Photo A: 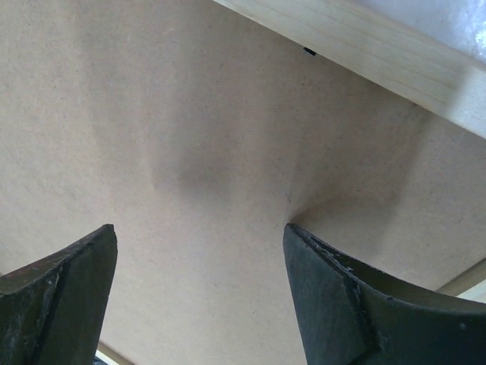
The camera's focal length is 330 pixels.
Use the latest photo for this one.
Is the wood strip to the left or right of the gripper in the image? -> right
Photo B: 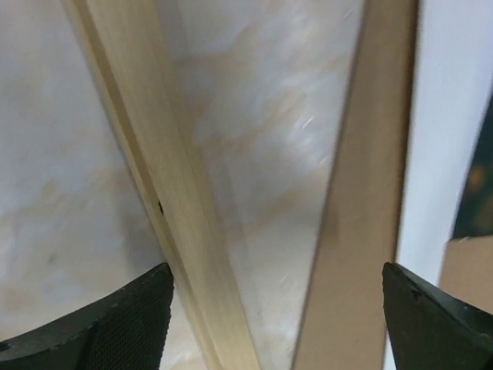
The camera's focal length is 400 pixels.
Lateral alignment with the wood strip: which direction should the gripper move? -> right
